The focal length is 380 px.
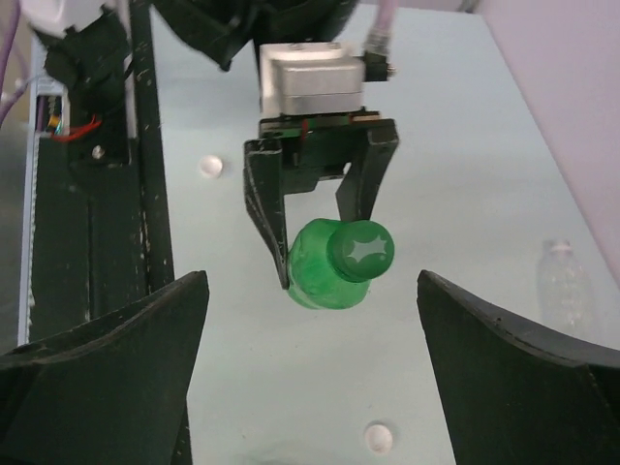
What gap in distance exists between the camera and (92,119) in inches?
19.99

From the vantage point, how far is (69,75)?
42.1 centimetres

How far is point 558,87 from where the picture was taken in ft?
2.307

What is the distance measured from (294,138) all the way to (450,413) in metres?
0.191

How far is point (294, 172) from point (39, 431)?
241 millimetres

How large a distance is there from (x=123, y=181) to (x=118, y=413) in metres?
0.478

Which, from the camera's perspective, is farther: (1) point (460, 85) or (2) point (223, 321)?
(1) point (460, 85)

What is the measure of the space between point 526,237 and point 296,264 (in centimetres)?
53.0

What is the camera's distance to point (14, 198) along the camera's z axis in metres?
0.457

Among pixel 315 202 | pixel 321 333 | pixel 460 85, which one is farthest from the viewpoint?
pixel 460 85

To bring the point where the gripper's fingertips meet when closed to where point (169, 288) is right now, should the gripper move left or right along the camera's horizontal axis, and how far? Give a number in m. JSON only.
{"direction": "left", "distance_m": 0.045}

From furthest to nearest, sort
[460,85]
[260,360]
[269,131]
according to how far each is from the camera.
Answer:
[460,85] → [260,360] → [269,131]

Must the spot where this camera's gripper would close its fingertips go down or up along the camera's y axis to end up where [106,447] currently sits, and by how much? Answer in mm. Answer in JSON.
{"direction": "down", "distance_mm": 28}

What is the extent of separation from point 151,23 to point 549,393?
73.8 cm

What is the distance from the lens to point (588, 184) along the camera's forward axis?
668 millimetres

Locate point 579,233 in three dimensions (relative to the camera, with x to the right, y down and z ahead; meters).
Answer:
(0.467, -0.002, 0.659)

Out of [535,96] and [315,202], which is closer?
[315,202]

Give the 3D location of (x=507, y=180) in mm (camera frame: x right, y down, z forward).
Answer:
(343, -97, 670)

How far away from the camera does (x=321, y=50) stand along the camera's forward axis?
0.624 feet

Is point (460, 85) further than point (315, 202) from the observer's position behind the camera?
Yes

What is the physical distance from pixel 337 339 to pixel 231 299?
14.5 centimetres

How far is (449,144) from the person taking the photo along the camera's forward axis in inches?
26.36

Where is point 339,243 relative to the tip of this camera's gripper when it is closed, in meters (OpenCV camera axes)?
(0.014, -0.013, 0.041)

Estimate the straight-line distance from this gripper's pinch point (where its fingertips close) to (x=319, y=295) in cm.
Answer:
9.0

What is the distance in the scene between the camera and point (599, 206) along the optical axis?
2.144ft

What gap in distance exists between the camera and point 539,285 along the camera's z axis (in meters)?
0.595

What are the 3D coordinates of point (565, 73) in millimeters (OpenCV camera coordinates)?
(461, -298, 688)
